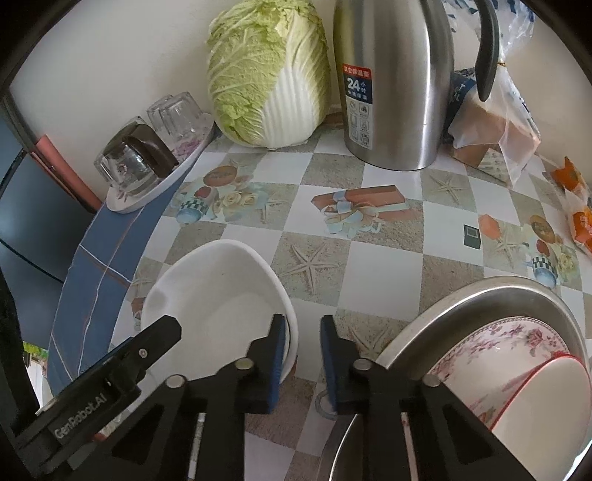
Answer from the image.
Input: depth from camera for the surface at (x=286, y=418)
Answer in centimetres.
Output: 14.6 centimetres
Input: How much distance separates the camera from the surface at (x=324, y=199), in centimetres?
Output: 22.9 centimetres
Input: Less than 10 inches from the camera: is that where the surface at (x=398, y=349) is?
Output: Yes
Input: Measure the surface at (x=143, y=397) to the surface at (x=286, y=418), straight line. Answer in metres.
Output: 0.159 metres
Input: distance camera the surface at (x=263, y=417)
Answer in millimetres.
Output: 149 millimetres
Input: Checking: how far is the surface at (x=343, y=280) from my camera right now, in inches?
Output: 7.4 inches
